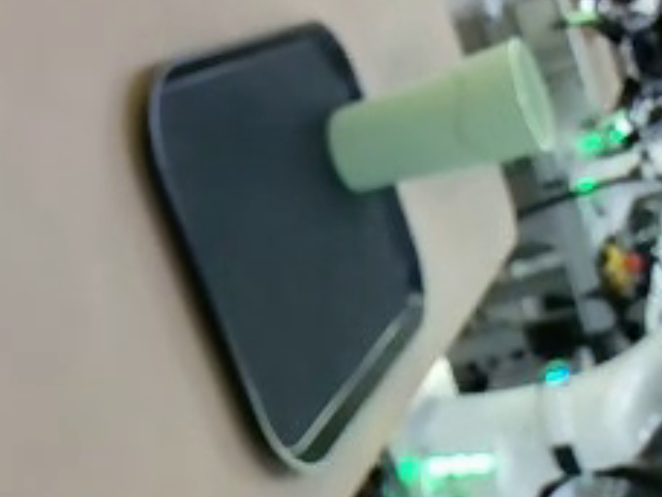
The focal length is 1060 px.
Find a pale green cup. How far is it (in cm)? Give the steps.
Position in the image: (477, 114)
Edge pixels: (332, 161), (544, 90)
Size in the image = sqrt((544 - 332)**2 + (161 - 90)**2) = 224 px
Physical size ~ 17.0 cm
Depth = focal length * physical size / size in the image = 1060 * 17.0 / 224 = 80.4 cm
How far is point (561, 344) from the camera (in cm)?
289.9
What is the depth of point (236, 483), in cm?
58.4
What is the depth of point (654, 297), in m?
2.753
